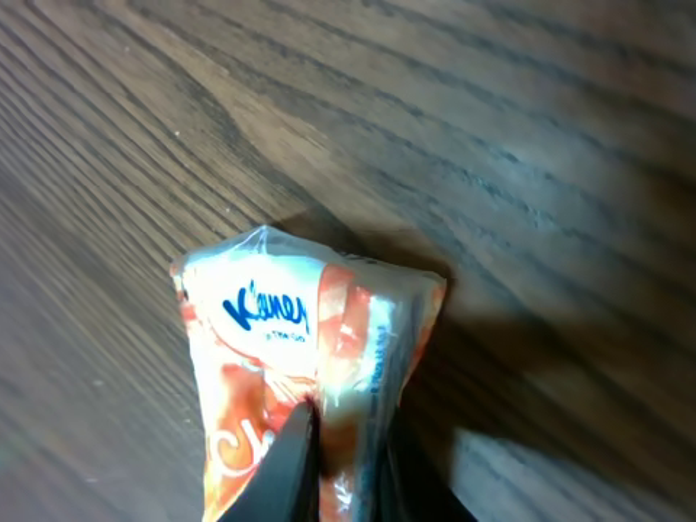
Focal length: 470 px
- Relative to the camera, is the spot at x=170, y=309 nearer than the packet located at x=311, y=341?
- no
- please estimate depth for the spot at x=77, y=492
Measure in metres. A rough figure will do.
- 0.19 metres, roughly.
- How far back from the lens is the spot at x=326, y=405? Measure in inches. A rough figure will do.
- It's 3 inches away.
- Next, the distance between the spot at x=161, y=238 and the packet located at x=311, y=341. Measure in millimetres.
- 65 millimetres
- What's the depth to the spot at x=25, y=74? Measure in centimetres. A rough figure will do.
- The camera is 14 centimetres from the spot at x=25, y=74.
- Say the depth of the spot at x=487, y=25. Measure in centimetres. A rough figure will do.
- It's 8 centimetres away.
